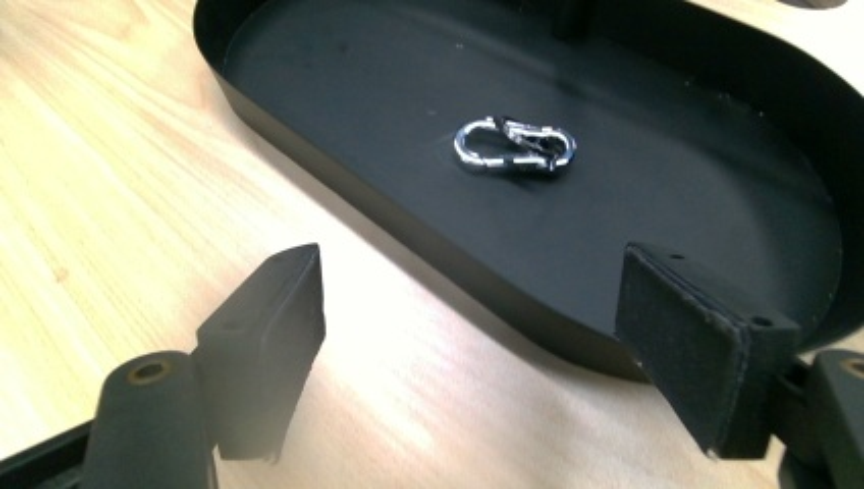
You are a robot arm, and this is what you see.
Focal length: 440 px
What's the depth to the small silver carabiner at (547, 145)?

184 mm

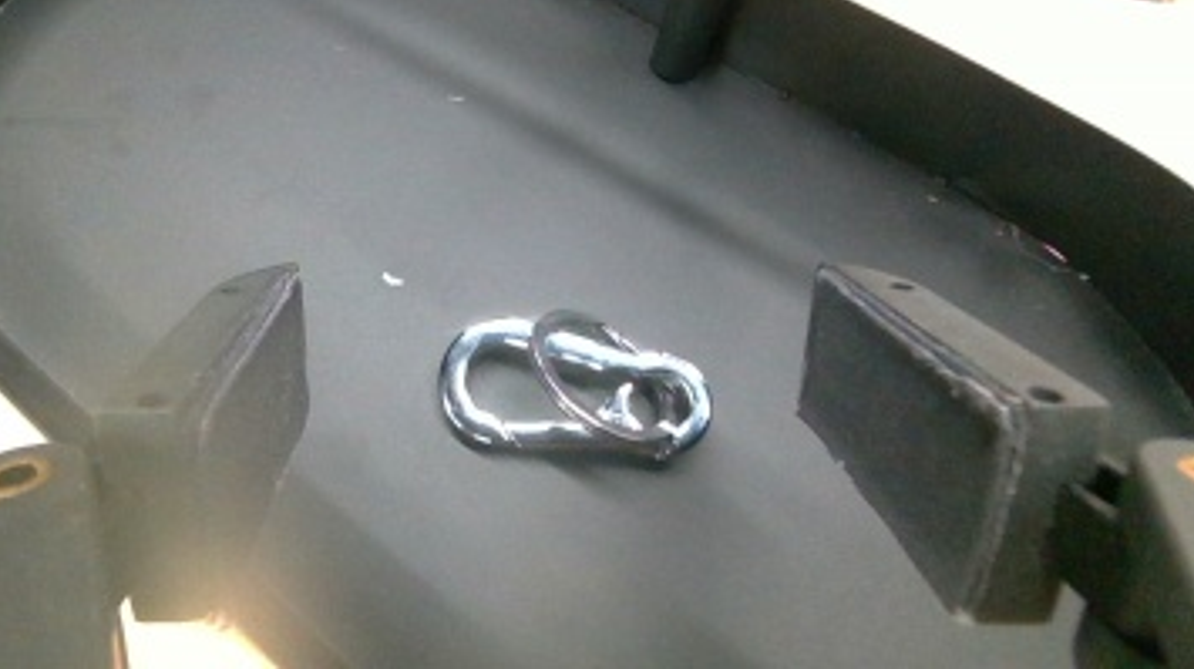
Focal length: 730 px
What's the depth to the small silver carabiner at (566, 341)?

142 mm

